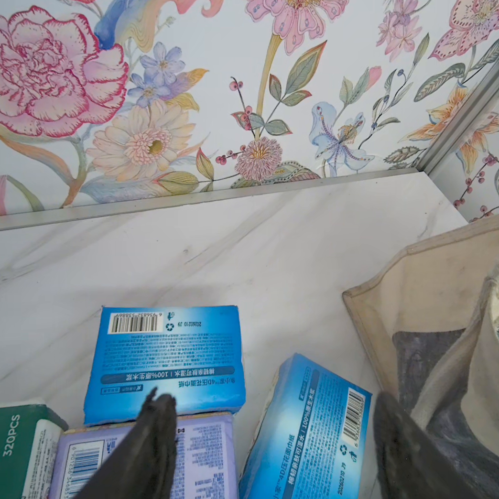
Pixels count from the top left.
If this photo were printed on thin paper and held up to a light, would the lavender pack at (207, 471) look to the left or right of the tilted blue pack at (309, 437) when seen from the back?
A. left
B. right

B. right

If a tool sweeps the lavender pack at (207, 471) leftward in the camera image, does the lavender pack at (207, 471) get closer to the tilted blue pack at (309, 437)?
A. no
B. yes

A. no

